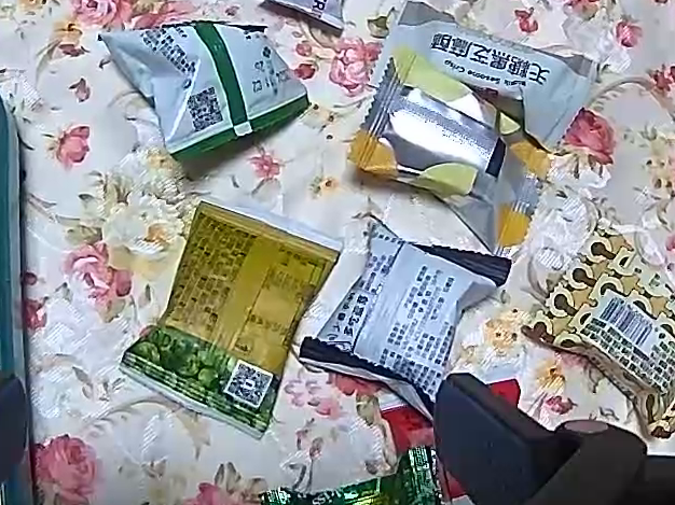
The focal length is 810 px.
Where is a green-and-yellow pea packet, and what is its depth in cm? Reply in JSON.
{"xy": [235, 312], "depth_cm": 25.6}
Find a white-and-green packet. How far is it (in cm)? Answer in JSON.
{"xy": [208, 86], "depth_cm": 26.6}
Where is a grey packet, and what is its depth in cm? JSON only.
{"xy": [408, 307], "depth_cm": 24.4}
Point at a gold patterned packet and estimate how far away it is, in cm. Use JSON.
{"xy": [634, 334], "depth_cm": 24.1}
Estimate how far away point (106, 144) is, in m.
0.29
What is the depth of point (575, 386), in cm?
25.4
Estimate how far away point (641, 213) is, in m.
0.28
